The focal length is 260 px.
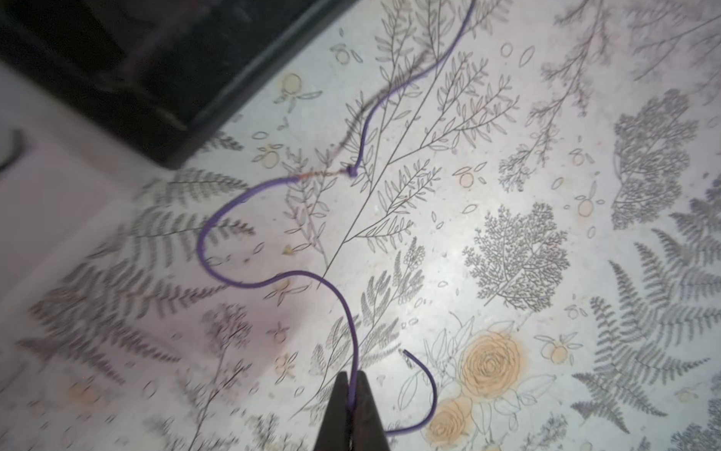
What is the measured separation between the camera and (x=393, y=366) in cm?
13.5

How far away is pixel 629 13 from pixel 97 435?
32.3 centimetres

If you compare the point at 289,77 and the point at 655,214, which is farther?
the point at 655,214

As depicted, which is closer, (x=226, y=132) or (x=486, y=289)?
(x=226, y=132)

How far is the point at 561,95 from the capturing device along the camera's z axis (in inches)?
5.22

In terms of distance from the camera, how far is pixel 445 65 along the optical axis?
12.3 centimetres

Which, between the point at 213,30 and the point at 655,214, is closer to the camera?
the point at 213,30

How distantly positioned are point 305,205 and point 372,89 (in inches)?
2.30

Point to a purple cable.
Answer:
(199,242)

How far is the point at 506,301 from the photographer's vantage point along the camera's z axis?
14.0 centimetres

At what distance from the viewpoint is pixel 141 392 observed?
0.389 feet

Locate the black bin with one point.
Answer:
[114, 76]

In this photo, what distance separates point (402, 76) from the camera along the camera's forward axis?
0.12 meters

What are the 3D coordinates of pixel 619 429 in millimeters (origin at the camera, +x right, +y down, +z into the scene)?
(160, 118, 159)

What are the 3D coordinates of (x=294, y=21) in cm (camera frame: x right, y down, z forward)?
(-2.2, -6.3, 8.6)

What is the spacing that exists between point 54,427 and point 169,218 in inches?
4.32

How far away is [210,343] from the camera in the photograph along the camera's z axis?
0.12m

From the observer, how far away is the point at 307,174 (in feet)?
0.39

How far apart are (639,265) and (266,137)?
0.21m
